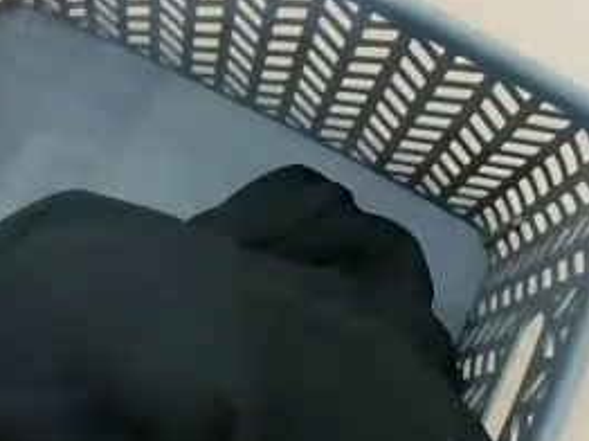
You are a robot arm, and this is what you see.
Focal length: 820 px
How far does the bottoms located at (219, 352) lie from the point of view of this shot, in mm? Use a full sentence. In this image, the depth of the bottoms located at (219, 352) is roughly 142mm.
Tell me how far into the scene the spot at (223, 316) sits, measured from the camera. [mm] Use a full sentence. The camera sees the spot at (223, 316) at a depth of 149mm.
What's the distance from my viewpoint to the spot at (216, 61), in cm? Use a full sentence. The camera is separated from the spot at (216, 61) by 36.9cm.
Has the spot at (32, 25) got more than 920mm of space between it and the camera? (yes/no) No.
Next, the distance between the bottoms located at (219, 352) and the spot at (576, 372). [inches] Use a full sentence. The distance from the bottoms located at (219, 352) to the spot at (576, 372) is 6.2in.
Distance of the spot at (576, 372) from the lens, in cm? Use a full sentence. Measured from the camera, the spot at (576, 372) is 25.4cm away.
